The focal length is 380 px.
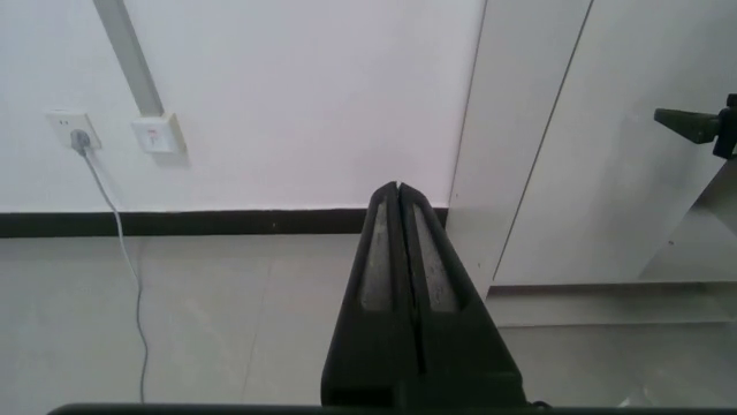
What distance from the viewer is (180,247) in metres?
0.667

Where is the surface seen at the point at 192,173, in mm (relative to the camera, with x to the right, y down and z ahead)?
(-277, -64, 605)

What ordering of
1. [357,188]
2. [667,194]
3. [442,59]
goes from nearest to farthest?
[667,194]
[442,59]
[357,188]

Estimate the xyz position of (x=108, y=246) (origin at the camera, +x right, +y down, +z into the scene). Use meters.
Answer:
(-0.455, 0.059, 0.666)

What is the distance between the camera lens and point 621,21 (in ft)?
0.931

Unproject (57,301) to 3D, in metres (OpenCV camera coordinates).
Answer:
(-0.491, 0.141, 0.596)

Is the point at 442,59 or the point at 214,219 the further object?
the point at 214,219

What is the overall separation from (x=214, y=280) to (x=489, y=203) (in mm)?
454

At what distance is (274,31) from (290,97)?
8.8 cm

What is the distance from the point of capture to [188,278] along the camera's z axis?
2.056 feet

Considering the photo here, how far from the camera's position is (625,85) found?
1.048ft

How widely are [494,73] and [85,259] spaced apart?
714 millimetres

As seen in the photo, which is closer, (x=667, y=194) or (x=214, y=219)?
(x=667, y=194)

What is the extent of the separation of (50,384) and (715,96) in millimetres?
846

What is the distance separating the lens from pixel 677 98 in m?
0.331

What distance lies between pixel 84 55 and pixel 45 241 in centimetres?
37.5

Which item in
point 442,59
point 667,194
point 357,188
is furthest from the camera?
point 357,188

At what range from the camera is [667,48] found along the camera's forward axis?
0.987 ft

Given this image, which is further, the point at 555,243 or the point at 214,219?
the point at 214,219

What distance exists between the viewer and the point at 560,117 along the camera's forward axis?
0.335 meters

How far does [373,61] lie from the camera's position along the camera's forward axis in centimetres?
51.1

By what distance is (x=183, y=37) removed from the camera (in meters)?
0.481

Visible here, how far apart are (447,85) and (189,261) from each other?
51.1cm
